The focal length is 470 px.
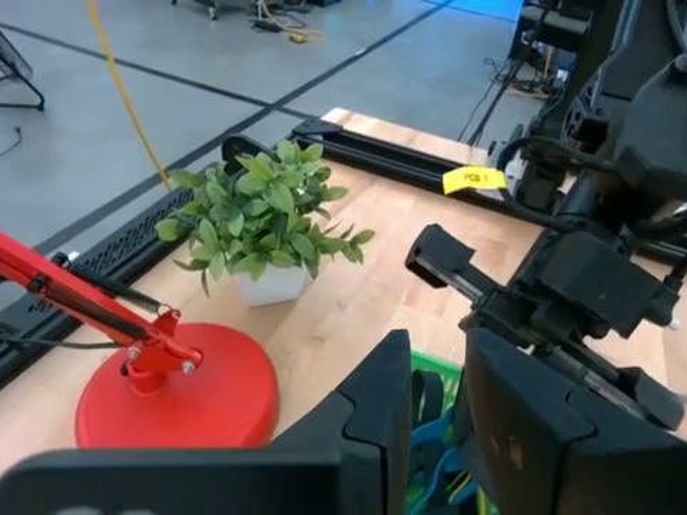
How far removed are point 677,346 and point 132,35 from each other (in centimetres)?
408.9

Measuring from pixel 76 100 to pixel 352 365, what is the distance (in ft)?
9.485

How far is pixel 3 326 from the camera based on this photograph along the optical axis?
16.63 inches

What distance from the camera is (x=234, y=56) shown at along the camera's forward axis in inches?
136.24

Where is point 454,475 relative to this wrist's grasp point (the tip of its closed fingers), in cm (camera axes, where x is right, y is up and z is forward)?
(6.0, -14.0, 22.2)

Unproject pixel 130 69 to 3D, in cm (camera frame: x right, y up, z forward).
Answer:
(-135.8, 121.2, 313.4)

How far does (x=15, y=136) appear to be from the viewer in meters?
2.371

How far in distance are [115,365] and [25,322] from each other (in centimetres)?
10.5

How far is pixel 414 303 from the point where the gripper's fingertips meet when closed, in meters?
0.390

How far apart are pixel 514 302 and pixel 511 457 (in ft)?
0.603

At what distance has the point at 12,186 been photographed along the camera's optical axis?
2.069 m

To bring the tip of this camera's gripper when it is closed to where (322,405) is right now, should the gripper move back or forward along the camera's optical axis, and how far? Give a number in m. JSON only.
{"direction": "back", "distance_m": 0.038}

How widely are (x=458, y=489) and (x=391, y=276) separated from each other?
0.248m

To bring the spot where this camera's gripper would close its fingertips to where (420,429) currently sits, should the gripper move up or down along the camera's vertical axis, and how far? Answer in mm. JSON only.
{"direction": "down", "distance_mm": 107}

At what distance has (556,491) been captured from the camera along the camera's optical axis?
0.058 meters

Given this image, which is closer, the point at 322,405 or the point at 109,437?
the point at 322,405

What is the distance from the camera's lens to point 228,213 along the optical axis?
1.268 feet

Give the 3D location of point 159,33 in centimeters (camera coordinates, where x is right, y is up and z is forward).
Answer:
(-139.7, 171.7, 370.9)

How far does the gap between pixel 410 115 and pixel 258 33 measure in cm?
176.9

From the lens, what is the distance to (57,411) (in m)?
0.380

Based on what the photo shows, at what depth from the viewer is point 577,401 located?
0.066m

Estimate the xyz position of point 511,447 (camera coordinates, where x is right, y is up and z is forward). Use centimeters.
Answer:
(2.8, -3.2, 7.4)

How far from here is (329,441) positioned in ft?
0.194

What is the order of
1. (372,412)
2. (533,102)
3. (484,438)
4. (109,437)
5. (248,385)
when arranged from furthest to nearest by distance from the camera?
1. (533,102)
2. (248,385)
3. (109,437)
4. (484,438)
5. (372,412)

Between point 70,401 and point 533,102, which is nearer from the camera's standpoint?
point 70,401

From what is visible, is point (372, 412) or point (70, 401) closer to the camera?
point (372, 412)

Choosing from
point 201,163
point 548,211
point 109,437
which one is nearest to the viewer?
point 109,437
